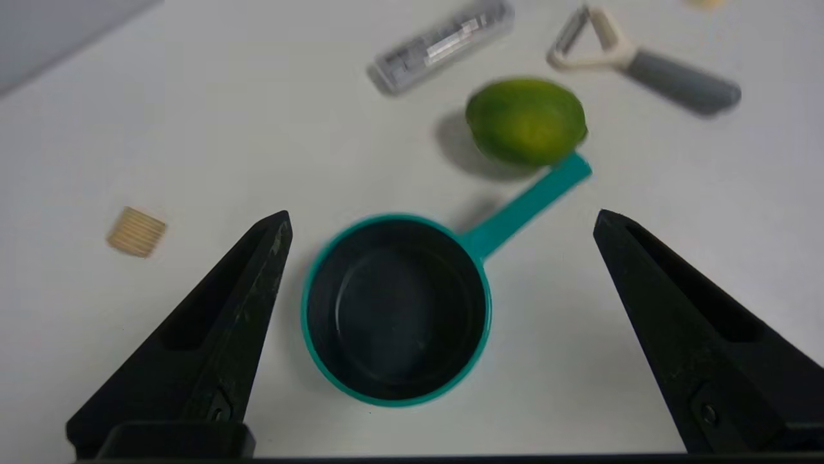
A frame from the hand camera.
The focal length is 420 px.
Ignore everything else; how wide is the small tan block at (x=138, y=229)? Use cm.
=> about 4cm
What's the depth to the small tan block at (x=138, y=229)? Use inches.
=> about 13in
